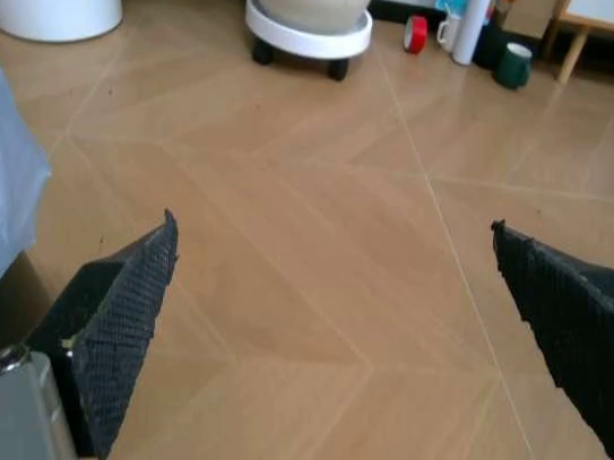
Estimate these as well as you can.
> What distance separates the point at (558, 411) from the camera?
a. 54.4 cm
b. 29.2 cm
a
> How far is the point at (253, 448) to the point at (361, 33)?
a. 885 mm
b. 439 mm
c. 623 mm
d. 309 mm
a
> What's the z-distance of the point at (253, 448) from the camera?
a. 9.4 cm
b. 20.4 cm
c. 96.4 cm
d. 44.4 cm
d
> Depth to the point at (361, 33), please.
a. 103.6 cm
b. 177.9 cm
a
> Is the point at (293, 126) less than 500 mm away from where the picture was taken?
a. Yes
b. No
b
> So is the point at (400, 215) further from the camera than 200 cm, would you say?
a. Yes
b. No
b
